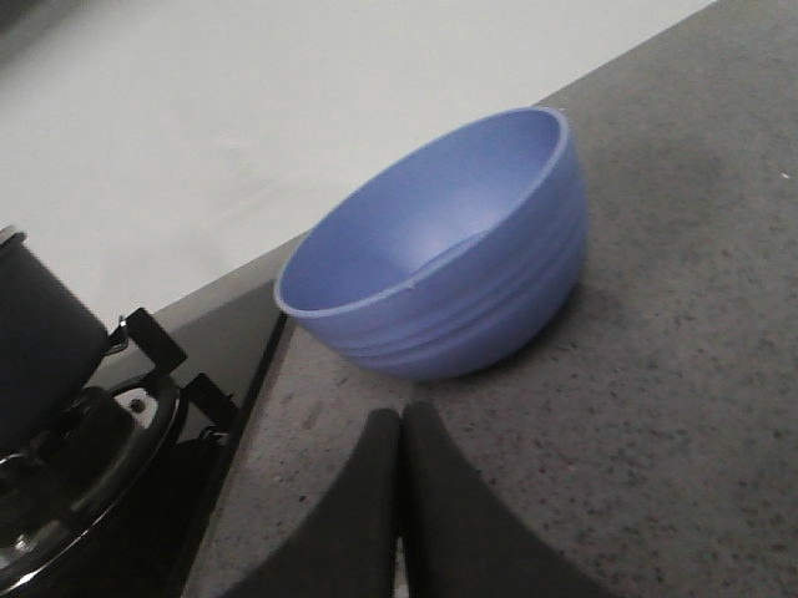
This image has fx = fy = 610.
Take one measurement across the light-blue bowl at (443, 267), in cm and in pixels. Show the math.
Physical size ≈ 12.2 cm
Edges: (318, 339), (582, 181)
Size in the image = sqrt((582 - 318)^2 + (339 - 181)^2) = 308 px
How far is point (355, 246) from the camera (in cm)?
34.7
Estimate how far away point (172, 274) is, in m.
0.639
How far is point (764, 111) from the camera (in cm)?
32.1
